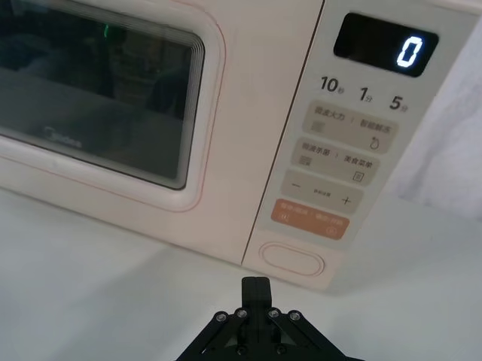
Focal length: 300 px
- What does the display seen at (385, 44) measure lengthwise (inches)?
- 2.1 in
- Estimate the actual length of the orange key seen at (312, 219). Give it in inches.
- 2.3 in
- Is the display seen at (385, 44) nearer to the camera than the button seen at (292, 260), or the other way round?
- the display
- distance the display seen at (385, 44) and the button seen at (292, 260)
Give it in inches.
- 7.0 in
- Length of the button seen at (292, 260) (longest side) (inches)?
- 2.2 in
